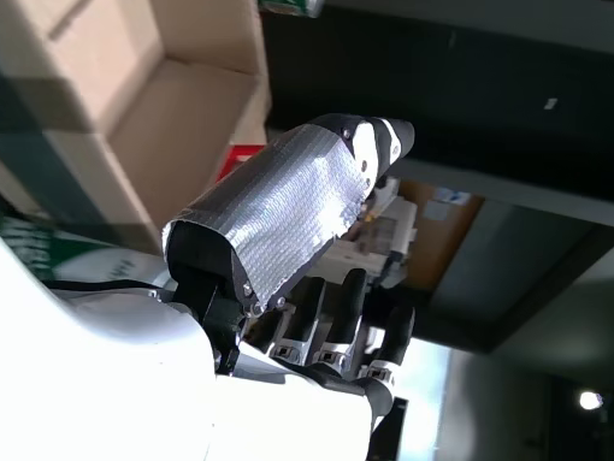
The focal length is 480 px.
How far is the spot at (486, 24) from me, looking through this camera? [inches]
79.2 in from the camera.
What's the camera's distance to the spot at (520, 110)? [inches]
Maybe 98.6 in.
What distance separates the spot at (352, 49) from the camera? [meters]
2.556 m.
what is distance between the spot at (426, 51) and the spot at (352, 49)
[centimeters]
Around 40.5 cm.
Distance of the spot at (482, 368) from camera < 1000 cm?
yes
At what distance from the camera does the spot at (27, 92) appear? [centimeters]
19.3 cm.
